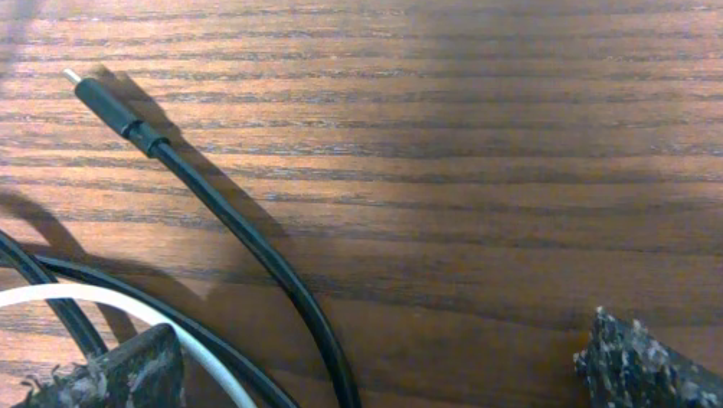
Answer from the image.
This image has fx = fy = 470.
From the lens, pixel (36, 114) is about 13.3 cm away.
From the lens, pixel (471, 343) is about 10.2 cm away.
From the lens, pixel (403, 267) is about 10.8 cm away.
From the lens, pixel (203, 319) is about 11.0 cm away.
From the lens, pixel (692, 154) is about 10.7 cm away.
From the lens, pixel (113, 242) is about 11.9 cm away.
Measured from the camera, pixel (422, 199) is 11.2 cm away.
